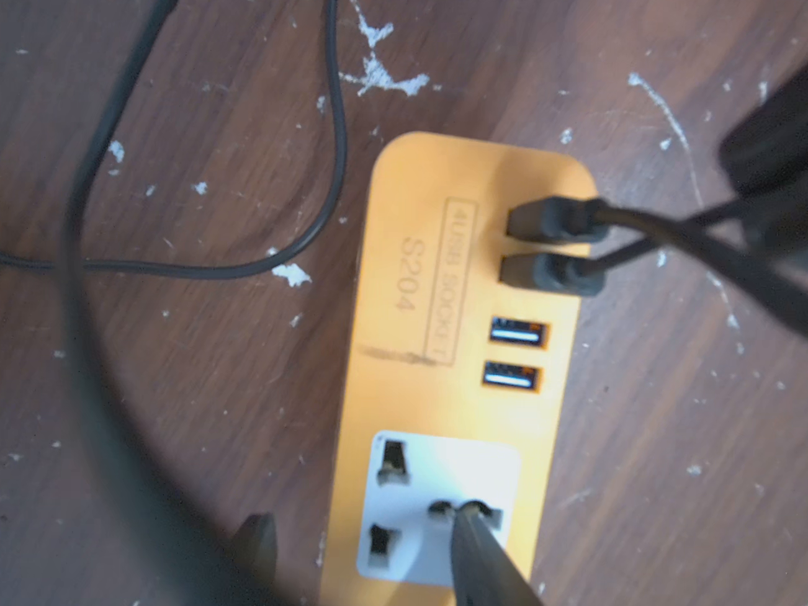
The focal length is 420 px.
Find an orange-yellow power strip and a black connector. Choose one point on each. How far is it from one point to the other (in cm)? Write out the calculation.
Orange-yellow power strip: pixel (460, 342), depth ≈ 9.5 cm
Black connector: pixel (555, 220), depth ≈ 8.3 cm
Gap across the image ≈ 2.9 cm
Depth gap = 9.5 - 8.3 = 1.2 cm
Distance = sqrt(gap across the image^2 + depth gap^2) = sqrt(2.9^2 + 1.2^2) = 3.1 cm
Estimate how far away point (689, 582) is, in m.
0.13
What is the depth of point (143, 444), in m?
0.13
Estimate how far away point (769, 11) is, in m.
0.13
